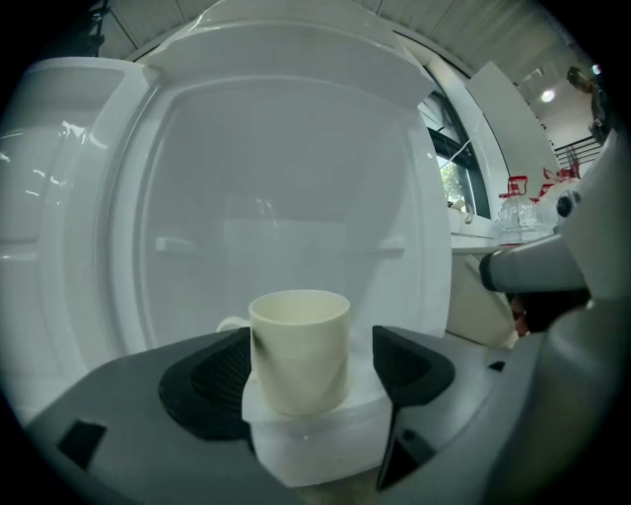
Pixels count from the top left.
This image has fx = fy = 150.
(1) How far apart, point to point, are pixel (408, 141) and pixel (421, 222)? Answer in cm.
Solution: 8.3
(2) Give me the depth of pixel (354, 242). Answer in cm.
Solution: 22.1
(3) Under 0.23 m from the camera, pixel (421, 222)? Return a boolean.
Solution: True
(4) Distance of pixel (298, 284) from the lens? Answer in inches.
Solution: 9.7
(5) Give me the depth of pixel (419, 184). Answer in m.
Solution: 0.111
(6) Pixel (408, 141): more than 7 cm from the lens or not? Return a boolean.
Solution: True
